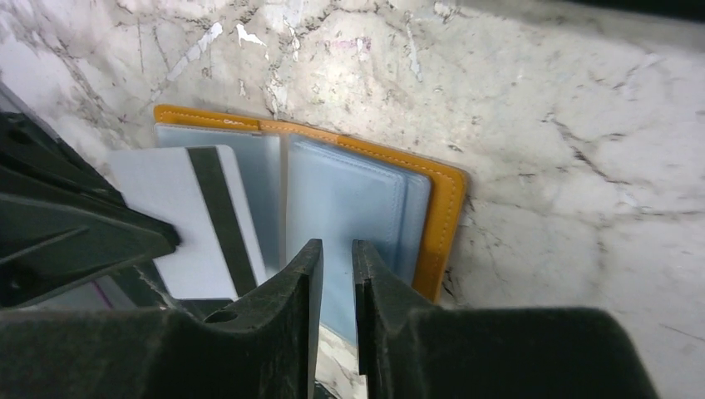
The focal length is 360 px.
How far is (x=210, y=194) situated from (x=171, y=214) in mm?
22

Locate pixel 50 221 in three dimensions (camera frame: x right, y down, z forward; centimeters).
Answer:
(-12.7, 0.8, 14.8)

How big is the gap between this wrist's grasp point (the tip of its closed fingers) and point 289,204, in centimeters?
3.9

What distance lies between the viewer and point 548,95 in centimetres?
10.8

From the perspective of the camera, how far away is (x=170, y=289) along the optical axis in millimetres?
182

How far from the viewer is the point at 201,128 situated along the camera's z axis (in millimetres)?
173

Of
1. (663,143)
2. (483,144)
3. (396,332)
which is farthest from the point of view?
(483,144)

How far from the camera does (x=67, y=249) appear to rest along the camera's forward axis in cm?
15.9

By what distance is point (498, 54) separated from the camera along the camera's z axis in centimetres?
11.2

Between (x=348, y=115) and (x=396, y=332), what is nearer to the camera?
(x=396, y=332)

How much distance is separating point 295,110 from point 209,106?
0.215 feet

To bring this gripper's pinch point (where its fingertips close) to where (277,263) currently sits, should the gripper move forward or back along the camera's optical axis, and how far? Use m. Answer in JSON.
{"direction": "forward", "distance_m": 0.040}

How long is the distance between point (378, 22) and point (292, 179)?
2.98 inches

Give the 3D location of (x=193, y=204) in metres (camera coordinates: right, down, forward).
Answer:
(-0.070, 0.001, 0.156)

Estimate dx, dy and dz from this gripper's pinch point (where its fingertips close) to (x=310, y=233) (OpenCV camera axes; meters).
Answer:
(-0.014, -0.004, 0.021)

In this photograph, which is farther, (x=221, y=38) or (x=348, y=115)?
(x=221, y=38)

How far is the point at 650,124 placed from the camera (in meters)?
0.096

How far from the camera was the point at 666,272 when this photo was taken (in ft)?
0.344

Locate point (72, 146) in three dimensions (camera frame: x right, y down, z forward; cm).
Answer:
(-27.1, -5.3, 34.2)

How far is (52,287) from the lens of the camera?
161 millimetres

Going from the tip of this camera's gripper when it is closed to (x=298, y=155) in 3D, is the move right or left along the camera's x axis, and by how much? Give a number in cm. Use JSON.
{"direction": "left", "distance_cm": 1.8}

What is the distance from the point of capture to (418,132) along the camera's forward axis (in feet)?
0.445

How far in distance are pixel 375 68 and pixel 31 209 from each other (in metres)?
0.149

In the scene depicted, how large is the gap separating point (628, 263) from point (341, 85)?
11.9 centimetres

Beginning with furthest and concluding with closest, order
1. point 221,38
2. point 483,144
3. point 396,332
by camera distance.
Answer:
point 221,38, point 483,144, point 396,332

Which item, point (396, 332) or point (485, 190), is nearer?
point (396, 332)

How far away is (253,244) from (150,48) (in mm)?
147
